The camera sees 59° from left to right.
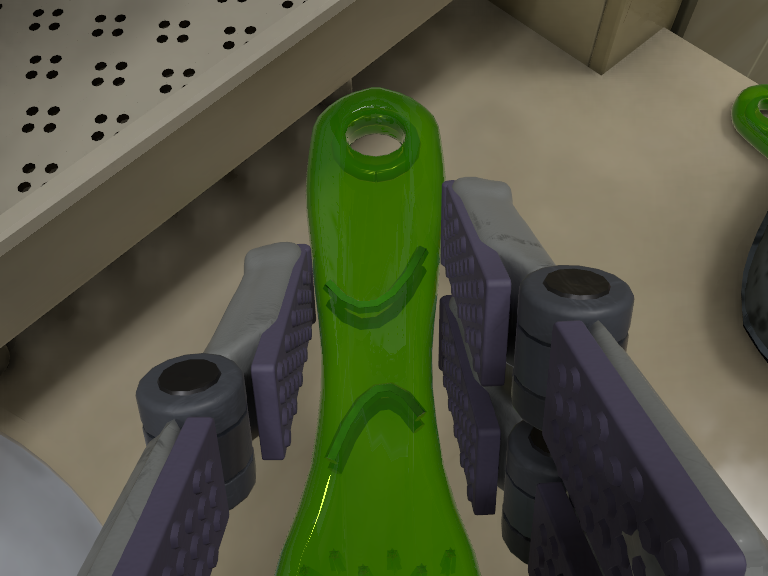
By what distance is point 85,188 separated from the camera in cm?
15.7

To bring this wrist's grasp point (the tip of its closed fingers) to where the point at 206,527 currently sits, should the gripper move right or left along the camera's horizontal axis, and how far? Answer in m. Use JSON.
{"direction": "left", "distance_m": 0.021}

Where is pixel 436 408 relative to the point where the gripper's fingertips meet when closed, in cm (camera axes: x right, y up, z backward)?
(1.9, -3.5, -10.2)

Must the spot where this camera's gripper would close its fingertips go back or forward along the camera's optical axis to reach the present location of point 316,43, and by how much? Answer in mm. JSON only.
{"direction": "forward", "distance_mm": 63}

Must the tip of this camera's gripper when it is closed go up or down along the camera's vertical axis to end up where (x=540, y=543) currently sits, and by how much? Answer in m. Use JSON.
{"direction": "down", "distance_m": 0.029}

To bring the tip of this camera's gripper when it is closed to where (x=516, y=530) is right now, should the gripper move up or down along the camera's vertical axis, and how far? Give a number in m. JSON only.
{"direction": "down", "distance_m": 0.031}

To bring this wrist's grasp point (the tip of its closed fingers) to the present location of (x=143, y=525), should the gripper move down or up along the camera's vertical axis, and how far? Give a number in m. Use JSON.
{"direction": "down", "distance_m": 0.019}

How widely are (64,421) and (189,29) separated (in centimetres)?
14.4

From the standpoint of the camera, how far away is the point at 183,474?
79 millimetres

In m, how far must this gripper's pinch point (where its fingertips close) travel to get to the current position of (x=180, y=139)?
0.083

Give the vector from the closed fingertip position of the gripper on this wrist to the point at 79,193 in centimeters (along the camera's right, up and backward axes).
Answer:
(-6.9, 2.8, -2.6)

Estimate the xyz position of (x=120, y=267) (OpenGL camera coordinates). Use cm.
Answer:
(-10.4, 0.8, -26.6)

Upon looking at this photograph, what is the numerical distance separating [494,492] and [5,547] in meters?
0.284

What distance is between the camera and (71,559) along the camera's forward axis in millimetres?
287

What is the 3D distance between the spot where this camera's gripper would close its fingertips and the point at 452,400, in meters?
0.023

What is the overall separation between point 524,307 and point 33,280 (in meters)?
0.136

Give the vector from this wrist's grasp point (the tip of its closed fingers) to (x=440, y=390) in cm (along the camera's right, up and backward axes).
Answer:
(2.1, -2.9, -10.5)

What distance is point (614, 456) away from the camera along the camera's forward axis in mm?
66

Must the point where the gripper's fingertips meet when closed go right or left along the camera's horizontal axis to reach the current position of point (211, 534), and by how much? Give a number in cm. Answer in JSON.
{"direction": "left", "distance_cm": 2.1}

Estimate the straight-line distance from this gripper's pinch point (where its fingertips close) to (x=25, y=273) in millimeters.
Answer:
96
